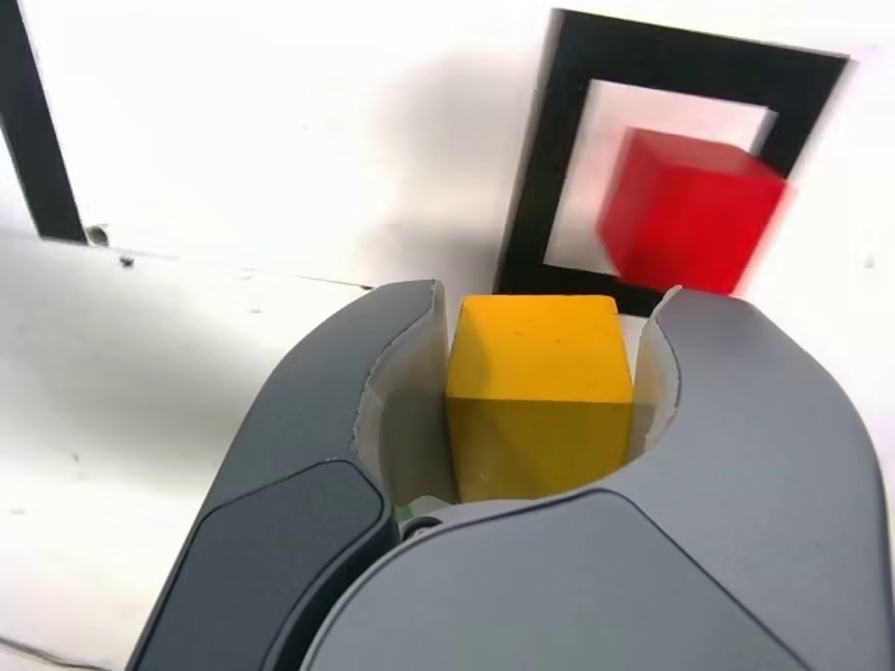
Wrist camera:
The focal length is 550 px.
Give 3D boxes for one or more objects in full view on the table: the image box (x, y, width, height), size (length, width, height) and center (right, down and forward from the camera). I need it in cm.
red cube: [597, 129, 189, 165]; [4.0, 4.0, 4.1]; [7.7, -4.4, 18.4] cm

